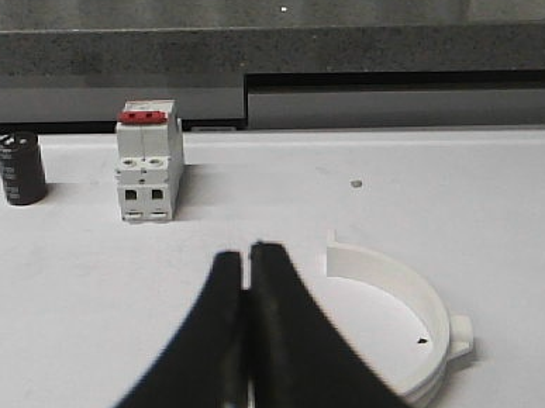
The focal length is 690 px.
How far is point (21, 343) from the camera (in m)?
0.377
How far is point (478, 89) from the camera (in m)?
0.588
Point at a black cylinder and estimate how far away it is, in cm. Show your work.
Pixel: (17, 149)
Opposite edges: (14, 132), (27, 204)
Size in the image = √((27 − 14)² + (204 − 132)²) = 73 px
Real size ≈ 5.3 cm
Depth = focal length × real size / size in the image = 690 × 5.3 / 73 = 50.1 cm
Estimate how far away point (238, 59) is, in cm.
56.2
